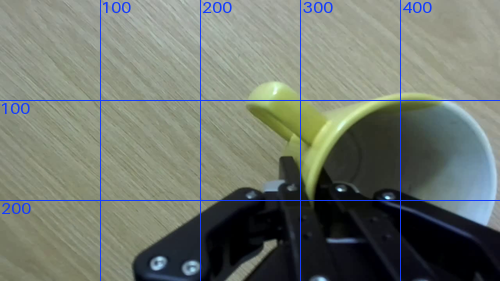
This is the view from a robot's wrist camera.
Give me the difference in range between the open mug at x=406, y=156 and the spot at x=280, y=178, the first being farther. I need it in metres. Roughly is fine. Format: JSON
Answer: {"value_m": 0.04}
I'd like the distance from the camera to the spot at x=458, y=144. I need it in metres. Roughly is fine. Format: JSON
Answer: {"value_m": 0.16}
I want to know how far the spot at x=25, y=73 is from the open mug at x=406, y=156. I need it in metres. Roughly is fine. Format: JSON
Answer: {"value_m": 0.30}
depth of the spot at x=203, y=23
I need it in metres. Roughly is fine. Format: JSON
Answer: {"value_m": 0.23}
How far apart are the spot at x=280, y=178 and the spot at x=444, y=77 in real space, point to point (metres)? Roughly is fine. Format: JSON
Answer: {"value_m": 0.17}
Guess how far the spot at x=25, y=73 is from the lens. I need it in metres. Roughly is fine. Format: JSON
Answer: {"value_m": 0.23}
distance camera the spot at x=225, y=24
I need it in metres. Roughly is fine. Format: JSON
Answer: {"value_m": 0.23}
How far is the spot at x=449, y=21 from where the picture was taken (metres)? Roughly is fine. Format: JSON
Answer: {"value_m": 0.22}
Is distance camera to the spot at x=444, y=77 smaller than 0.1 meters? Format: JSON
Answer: {"value": false}
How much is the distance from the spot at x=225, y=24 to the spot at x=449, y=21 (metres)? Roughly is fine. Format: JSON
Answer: {"value_m": 0.18}
